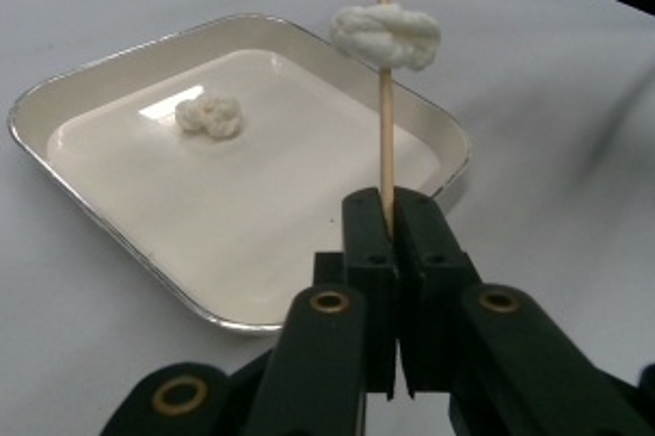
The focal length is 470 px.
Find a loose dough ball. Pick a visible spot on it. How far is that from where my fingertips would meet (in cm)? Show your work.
Where the fingertips would meet: at (375, 231), depth: about 11.4 cm
Loose dough ball: at (212, 117), depth: about 20.4 cm
Ahead = object depth - fingertip depth = 20.4 - 11.4 = 9.0 cm
Right of the fingertips: about -6.3 cm
Down from the fingertips: about -4.4 cm
Distance = sqrt(ahead^2 + right^2 + down^2) = sqrt(9.0^2 + (-6.3)^2 + (-4.4)^2) = 11.8 cm
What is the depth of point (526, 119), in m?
0.27
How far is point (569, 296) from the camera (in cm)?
18.7
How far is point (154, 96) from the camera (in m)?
0.22
